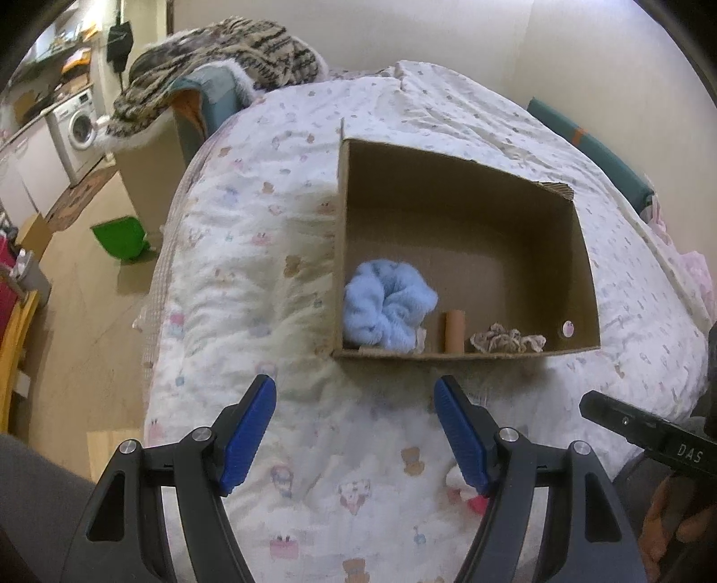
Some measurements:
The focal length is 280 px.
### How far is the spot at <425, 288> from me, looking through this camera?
Roughly 244 mm.

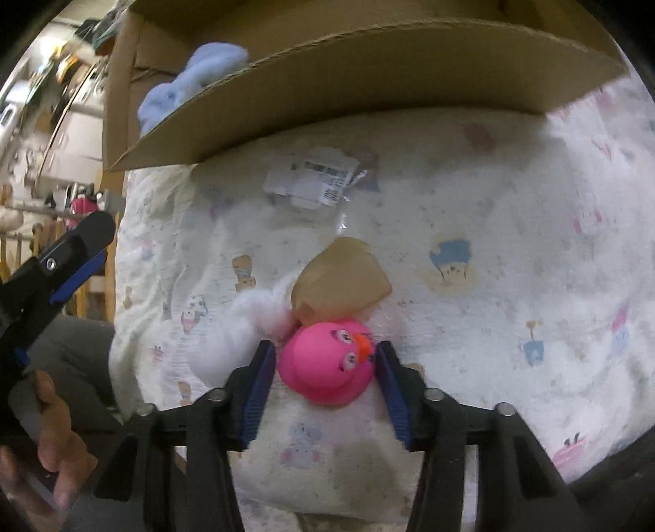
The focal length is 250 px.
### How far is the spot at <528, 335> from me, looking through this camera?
Roughly 83 mm.

